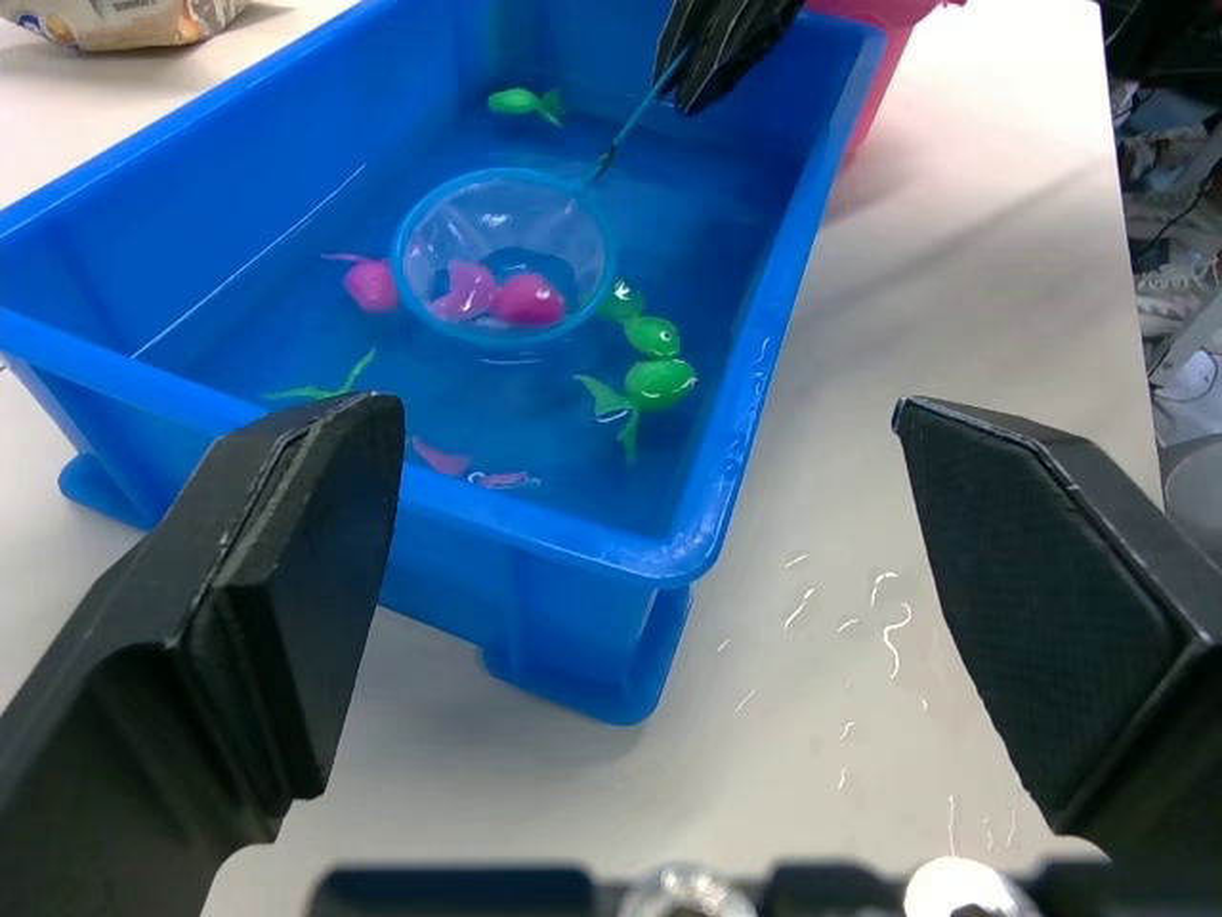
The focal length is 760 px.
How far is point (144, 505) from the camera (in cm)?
21.1
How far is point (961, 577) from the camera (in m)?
0.08
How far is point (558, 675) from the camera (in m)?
0.20
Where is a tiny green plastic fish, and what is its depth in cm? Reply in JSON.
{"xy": [516, 100], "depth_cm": 35.1}
